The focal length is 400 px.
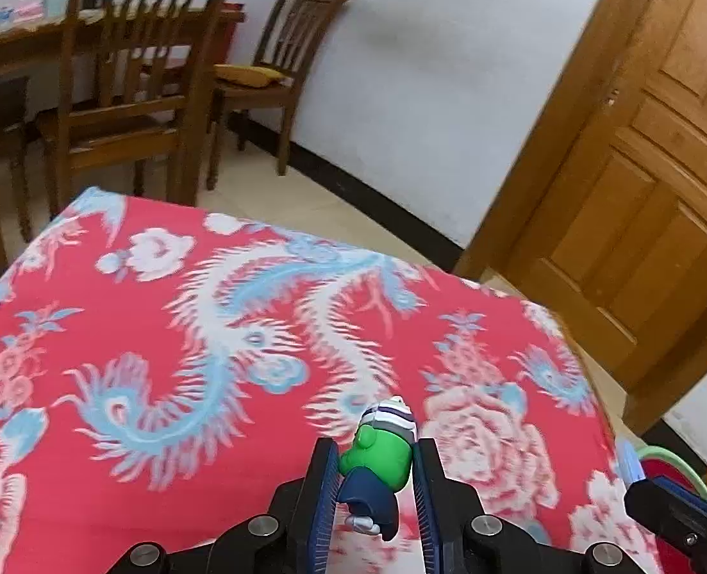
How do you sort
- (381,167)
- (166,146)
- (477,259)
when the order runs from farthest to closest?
1. (381,167)
2. (477,259)
3. (166,146)

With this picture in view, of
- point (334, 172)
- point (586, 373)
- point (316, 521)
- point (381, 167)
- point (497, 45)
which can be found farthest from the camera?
point (334, 172)

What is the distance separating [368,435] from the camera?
4.29 inches

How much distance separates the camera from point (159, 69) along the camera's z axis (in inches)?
30.19

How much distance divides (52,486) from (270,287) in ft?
0.721

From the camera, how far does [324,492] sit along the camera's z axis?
0.278ft

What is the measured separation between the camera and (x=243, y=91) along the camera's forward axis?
1.351 m

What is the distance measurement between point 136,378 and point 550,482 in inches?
11.66

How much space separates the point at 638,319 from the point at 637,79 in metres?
0.946

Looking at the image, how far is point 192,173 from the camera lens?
126.5 centimetres

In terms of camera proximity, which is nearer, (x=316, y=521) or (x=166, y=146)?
(x=316, y=521)

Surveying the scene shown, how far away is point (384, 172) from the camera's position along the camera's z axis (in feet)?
5.235

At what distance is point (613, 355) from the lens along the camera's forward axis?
1.353 m

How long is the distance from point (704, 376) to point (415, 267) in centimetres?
127.1

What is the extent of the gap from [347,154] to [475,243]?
68.7 cm

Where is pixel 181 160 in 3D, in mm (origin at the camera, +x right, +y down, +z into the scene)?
(-489, -374, 1017)

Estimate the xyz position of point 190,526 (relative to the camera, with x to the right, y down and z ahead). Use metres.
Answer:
(-0.084, 0.115, 0.158)

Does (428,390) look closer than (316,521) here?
No

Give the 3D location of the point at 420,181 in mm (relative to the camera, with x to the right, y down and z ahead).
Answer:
(255, -419, 1508)

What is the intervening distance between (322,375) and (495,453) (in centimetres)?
13.5

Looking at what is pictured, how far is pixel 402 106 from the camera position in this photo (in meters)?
1.444

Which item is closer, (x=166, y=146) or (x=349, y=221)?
(x=166, y=146)

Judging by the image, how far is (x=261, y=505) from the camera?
180mm
